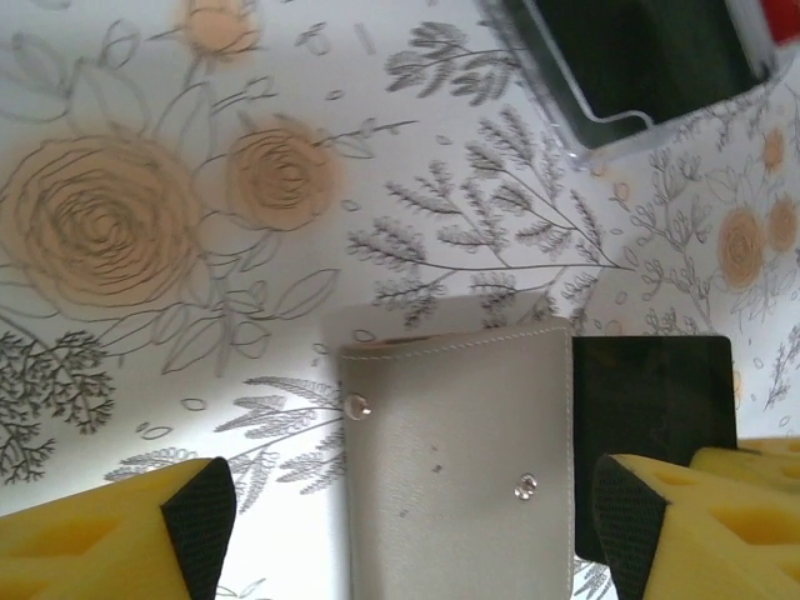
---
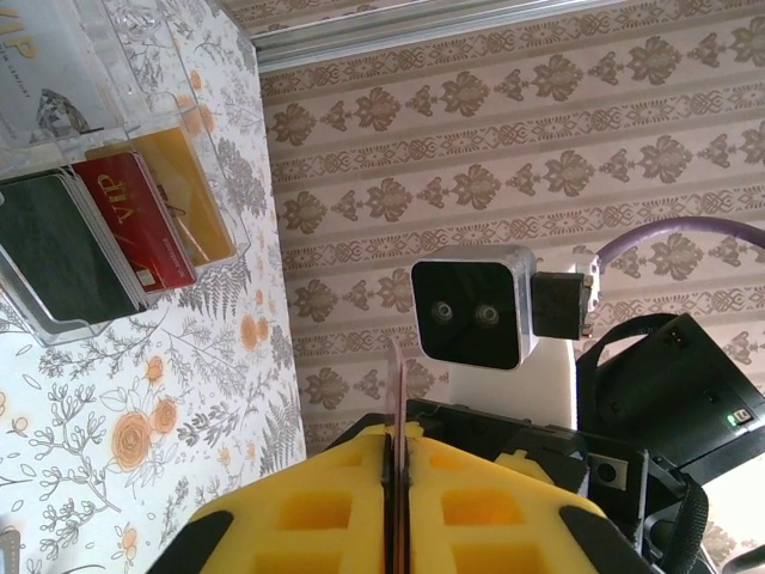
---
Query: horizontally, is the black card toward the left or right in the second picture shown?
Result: left
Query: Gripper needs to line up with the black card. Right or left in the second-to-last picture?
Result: right
